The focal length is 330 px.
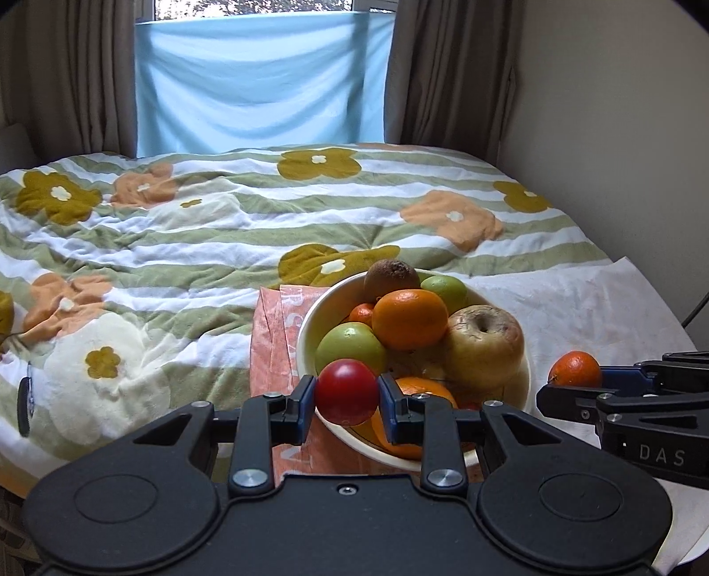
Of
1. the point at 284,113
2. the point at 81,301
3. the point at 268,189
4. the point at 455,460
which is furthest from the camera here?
the point at 284,113

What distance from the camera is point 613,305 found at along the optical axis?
0.38 m

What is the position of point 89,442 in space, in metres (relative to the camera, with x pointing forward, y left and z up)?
(0.374, 0.412, -0.215)

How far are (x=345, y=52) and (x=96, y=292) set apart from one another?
53.35 inches

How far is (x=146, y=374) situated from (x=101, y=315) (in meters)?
0.20

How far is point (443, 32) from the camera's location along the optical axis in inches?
38.91

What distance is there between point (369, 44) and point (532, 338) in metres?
1.47

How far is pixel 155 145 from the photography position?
1201 millimetres

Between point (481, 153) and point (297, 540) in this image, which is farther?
point (481, 153)

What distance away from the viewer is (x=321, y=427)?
0.24 m

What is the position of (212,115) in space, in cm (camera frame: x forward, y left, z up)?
(119.7, 59.8, 85.3)

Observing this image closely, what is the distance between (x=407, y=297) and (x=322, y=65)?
1.42 meters

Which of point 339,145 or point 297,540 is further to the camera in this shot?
point 339,145

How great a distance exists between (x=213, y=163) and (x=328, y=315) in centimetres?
92.1

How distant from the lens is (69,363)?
0.42 meters

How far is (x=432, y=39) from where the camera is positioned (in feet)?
3.35

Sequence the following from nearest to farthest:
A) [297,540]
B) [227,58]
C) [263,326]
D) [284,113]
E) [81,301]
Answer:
[297,540], [263,326], [81,301], [227,58], [284,113]

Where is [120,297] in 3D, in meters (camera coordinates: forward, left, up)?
(0.590, 0.489, 0.023)

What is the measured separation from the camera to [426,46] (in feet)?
3.45

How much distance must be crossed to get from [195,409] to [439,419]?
0.07m

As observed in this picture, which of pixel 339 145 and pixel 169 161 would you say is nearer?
pixel 169 161

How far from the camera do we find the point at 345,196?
2.903ft

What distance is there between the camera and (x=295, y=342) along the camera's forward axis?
28.8 centimetres
